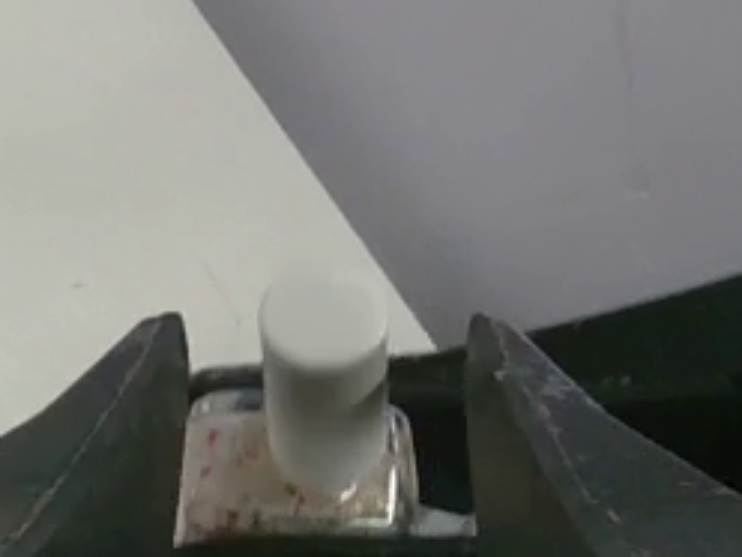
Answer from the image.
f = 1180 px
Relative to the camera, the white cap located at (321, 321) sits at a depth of 6 in.
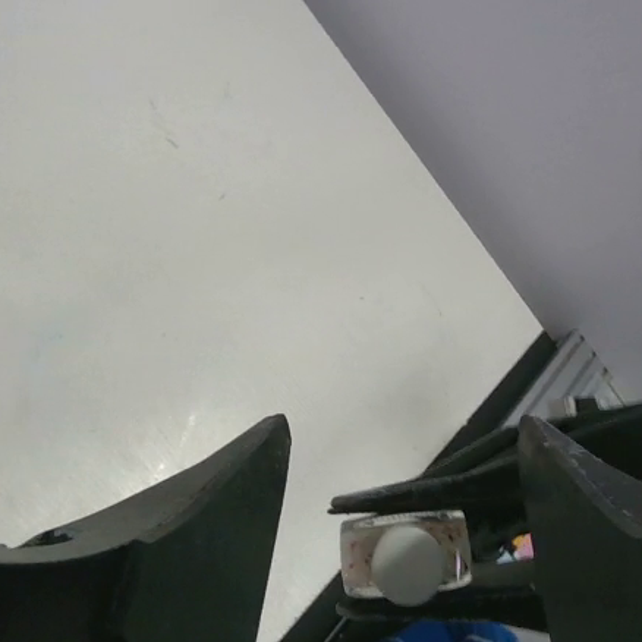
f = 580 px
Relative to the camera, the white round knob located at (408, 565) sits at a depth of 6 in.
